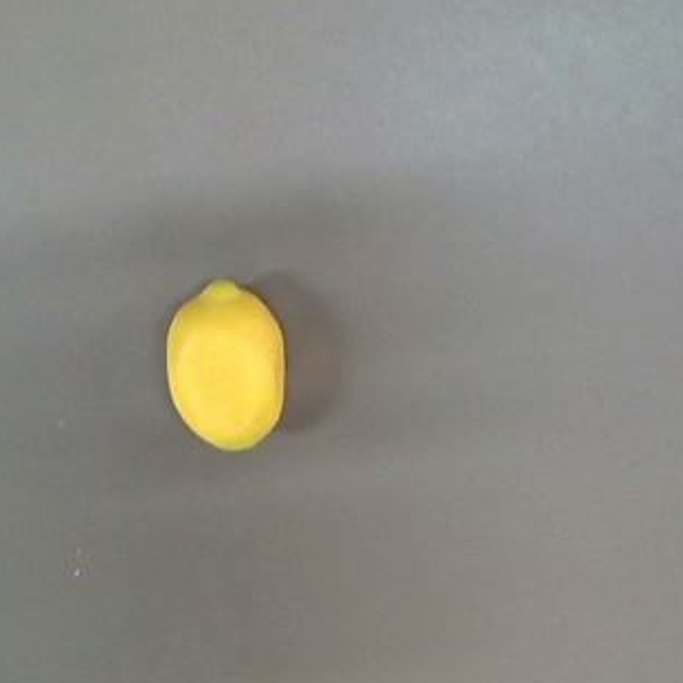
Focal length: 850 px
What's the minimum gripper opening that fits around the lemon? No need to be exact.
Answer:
6 cm
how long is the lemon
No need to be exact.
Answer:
9 cm
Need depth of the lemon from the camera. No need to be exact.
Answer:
43 cm
